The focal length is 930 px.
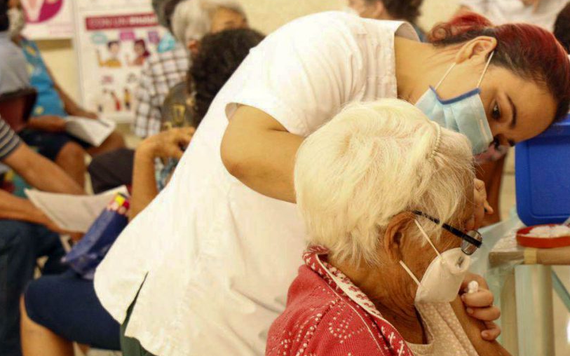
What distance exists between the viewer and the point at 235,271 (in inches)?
63.0

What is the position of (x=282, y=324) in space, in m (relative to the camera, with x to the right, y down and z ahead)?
(0.00, 0.21, 1.35)

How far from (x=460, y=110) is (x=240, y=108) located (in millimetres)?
376

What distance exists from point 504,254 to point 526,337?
62 cm

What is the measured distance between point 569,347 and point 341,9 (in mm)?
3072

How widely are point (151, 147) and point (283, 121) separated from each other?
102cm

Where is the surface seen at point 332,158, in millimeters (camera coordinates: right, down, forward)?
(68, -29, 1328)

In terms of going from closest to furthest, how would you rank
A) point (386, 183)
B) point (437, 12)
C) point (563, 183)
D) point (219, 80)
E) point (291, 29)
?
point (386, 183), point (291, 29), point (563, 183), point (219, 80), point (437, 12)

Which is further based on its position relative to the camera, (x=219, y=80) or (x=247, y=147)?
(x=219, y=80)

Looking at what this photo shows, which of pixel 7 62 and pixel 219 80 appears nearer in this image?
pixel 219 80

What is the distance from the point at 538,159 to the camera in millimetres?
2061

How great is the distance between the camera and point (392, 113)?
1.36 meters

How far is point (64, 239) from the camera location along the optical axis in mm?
3315

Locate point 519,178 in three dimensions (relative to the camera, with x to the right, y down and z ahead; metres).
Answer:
(0.53, 0.00, 2.08)

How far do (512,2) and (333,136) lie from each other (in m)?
3.99

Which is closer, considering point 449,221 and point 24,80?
point 449,221

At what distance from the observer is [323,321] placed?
1.28 metres

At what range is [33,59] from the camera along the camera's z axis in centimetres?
541

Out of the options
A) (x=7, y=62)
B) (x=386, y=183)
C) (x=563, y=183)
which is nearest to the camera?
(x=386, y=183)

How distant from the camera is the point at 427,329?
151cm

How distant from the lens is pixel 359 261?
4.50 ft

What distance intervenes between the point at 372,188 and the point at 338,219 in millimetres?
73

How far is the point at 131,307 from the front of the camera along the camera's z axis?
169cm
